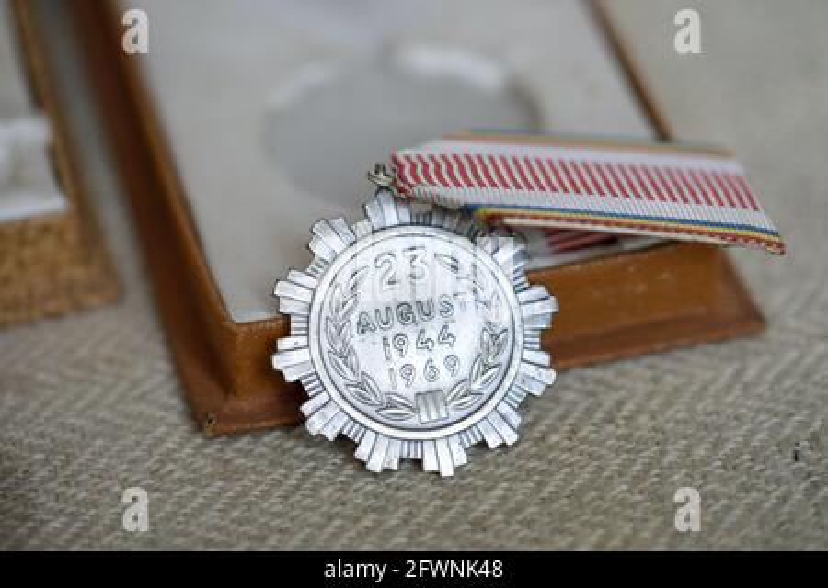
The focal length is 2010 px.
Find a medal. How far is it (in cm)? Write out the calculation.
Location: (413, 335)
Opposite edges: (310, 247), (519, 419)
Size in the image = √((519 - 310)² + (419 - 247)²) = 271 px
True size ≈ 3.5 cm
Distance = focal length · true size / size in the image = 2010 · 3.5 / 271 = 26.0 cm
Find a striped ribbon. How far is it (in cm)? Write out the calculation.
Location: (591, 186)
Opposite edges: (392, 164), (764, 212)
Size in the image = √((764 - 392)² + (212 - 164)²) = 375 px
True size ≈ 4.9 cm
Distance = focal length · true size / size in the image = 2010 · 4.9 / 375 = 26.3 cm
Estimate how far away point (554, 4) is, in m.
0.322
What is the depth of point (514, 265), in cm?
26.0
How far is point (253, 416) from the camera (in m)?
0.265
